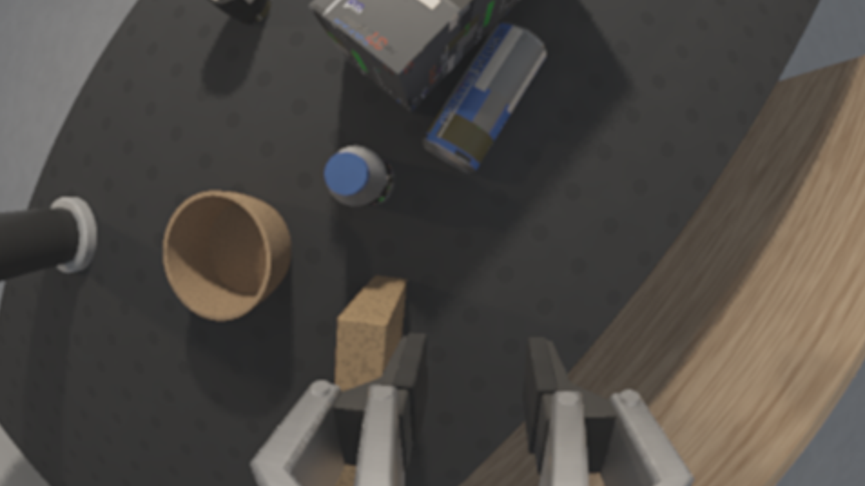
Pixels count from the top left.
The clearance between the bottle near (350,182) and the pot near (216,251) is 65 mm.
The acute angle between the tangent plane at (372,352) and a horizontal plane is 1 deg.
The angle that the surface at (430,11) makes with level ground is 0 deg.
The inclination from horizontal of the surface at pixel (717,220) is 90 deg.
